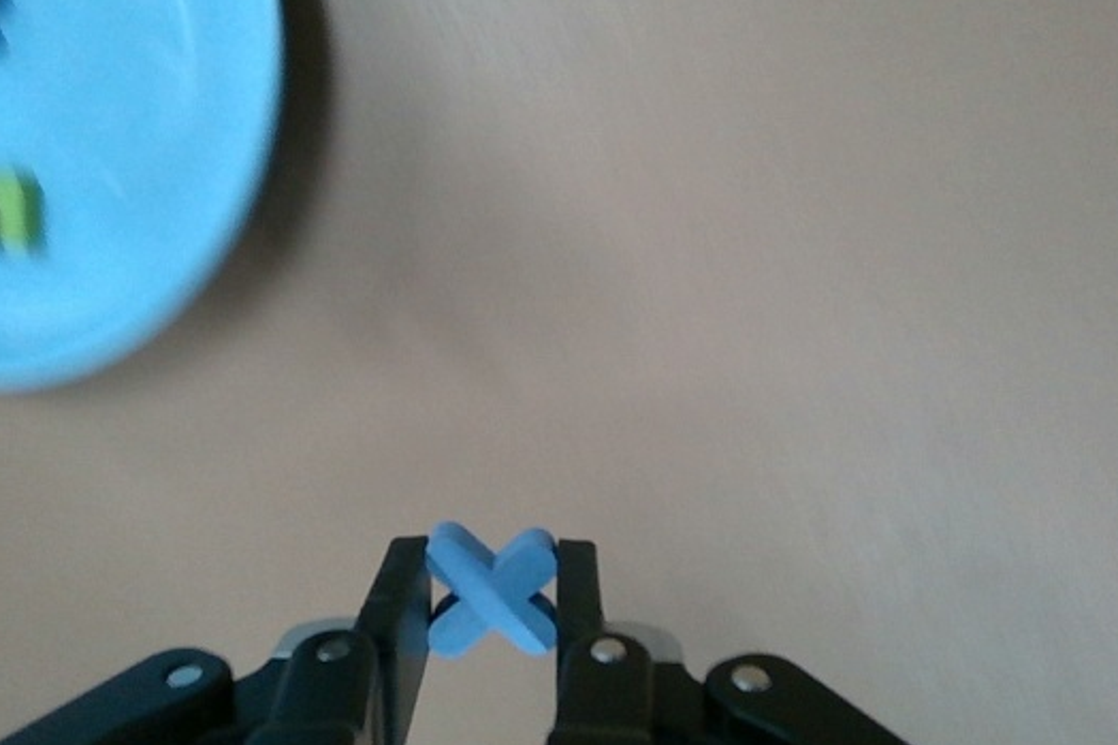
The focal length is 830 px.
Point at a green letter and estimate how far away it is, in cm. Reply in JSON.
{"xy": [1, 210], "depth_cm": 26.0}
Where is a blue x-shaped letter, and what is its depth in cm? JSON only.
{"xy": [491, 590], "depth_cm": 14.5}
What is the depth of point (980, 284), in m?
0.234
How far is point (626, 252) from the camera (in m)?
0.246
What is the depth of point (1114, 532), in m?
0.235
